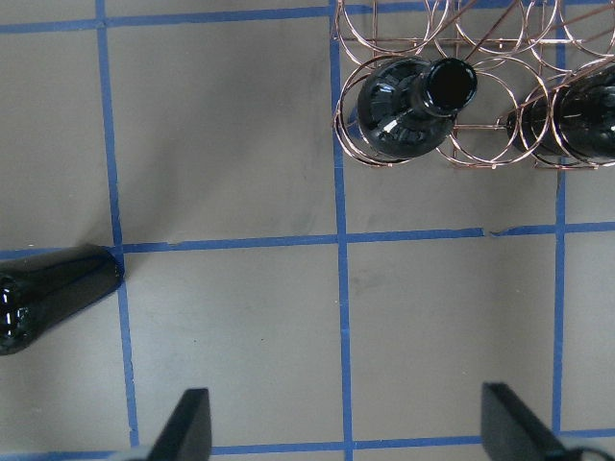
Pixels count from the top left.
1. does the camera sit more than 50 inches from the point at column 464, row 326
no
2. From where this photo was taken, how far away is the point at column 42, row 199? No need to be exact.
roughly 19 inches
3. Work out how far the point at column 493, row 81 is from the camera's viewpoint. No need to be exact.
roughly 18 inches
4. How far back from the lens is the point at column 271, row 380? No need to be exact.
roughly 20 inches
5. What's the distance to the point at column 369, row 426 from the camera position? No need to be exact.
roughly 20 inches
